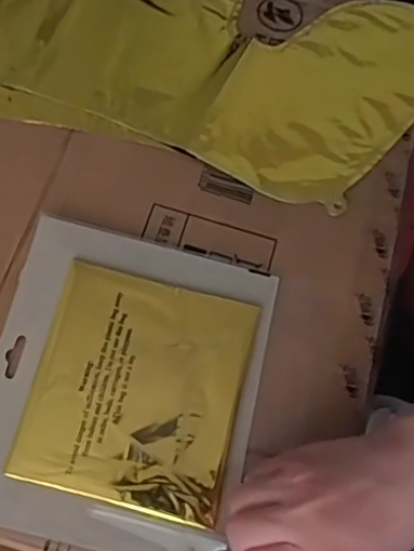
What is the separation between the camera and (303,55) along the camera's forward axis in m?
0.507

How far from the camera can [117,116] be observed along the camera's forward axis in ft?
1.511

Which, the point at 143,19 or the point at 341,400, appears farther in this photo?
the point at 143,19

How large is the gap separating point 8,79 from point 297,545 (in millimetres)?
381

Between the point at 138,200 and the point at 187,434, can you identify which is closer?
the point at 187,434

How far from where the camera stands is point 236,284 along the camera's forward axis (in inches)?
16.17

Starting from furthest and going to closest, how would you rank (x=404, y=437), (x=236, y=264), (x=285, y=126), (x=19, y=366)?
1. (x=285, y=126)
2. (x=236, y=264)
3. (x=19, y=366)
4. (x=404, y=437)

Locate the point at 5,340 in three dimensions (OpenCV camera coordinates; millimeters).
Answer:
(-126, 41, 376)

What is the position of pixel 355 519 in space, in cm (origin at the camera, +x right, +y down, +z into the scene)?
(7.4, 12.3, 30.6)

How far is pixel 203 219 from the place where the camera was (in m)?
0.432

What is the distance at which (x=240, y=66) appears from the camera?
1.640 ft

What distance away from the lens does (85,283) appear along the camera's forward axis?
1.281 ft

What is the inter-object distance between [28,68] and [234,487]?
0.339 meters

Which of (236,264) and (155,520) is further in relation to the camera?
(236,264)

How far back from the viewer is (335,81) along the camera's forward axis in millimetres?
502

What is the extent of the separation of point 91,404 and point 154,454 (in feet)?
0.156

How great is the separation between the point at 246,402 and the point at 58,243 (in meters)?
0.160

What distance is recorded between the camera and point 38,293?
0.388 metres

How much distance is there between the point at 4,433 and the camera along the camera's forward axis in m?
0.352

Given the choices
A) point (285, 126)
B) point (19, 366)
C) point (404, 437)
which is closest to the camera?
point (404, 437)

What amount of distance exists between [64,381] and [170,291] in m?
0.090

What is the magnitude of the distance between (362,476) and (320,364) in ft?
0.312

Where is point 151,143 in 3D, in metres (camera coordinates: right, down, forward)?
(-0.041, -0.097, 0.454)
